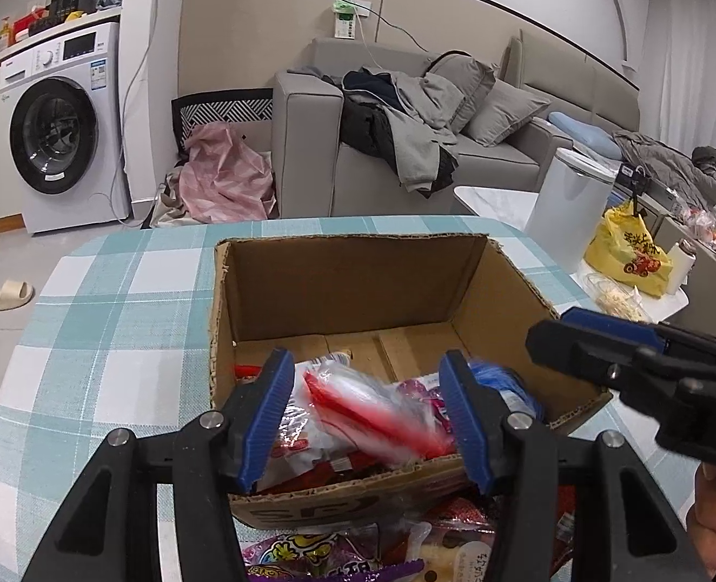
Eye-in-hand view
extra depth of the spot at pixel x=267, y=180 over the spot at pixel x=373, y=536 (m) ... 1.22
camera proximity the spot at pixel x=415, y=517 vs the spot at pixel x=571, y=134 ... spot at pixel x=415, y=517
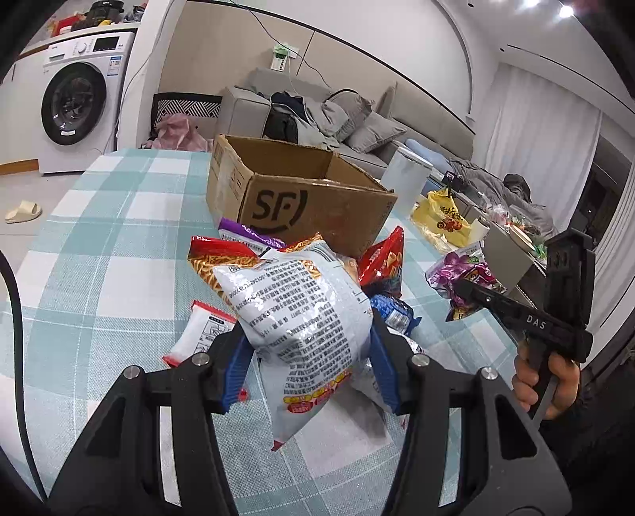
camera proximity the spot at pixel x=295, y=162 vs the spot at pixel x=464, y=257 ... spot at pixel x=464, y=257
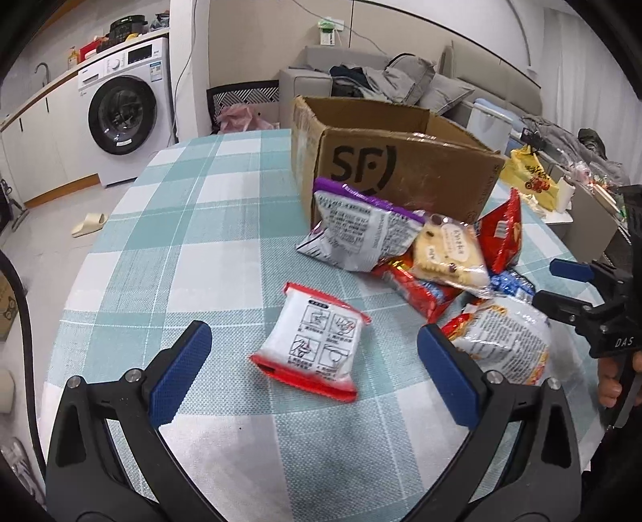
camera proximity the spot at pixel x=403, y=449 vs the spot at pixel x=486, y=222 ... spot at pixel x=403, y=449
